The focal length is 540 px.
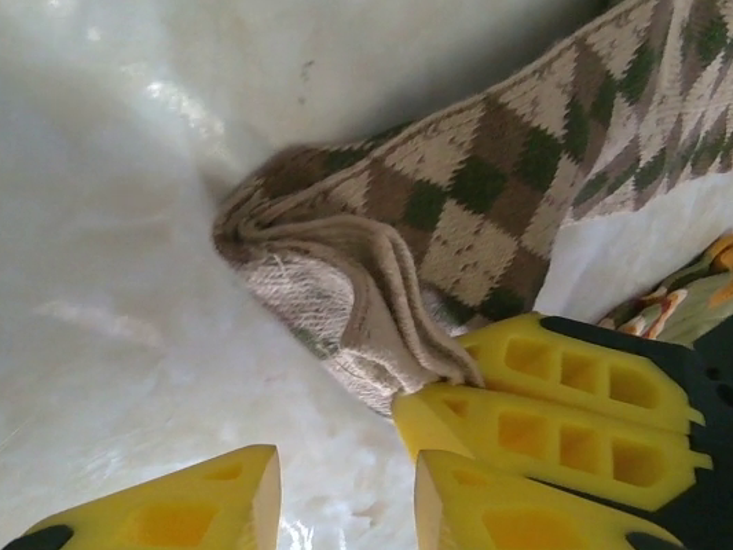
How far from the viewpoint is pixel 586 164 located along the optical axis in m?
0.136

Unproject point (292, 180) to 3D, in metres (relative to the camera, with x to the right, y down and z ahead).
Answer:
(-0.015, -0.019, 0.112)

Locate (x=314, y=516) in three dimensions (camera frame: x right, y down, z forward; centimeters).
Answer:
(-1.9, 8.9, 19.7)

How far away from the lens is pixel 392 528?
248 millimetres

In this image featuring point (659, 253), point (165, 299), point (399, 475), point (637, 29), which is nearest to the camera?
point (165, 299)

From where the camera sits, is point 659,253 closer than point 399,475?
No

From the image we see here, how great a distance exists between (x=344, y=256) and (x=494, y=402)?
5.2 cm

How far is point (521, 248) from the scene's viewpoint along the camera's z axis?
13.8cm

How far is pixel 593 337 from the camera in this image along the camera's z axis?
14.1 centimetres

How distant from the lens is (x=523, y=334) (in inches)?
5.54

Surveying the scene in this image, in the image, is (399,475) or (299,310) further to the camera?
(399,475)

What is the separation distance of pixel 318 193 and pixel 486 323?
0.066 m

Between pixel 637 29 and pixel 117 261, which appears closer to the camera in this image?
pixel 117 261

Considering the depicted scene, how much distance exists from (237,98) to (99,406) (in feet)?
0.234

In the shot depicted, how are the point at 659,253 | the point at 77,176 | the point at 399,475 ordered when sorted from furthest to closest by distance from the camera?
the point at 659,253
the point at 399,475
the point at 77,176

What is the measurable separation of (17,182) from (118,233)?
19mm

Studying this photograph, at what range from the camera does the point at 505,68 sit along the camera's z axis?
14.0cm

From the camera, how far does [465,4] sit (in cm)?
12.1

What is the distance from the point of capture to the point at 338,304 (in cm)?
10.7

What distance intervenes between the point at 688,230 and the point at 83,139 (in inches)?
11.68

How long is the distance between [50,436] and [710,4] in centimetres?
21.0

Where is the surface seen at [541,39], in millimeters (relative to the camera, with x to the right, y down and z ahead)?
(46, -62, 143)

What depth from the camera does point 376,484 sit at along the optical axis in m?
0.215
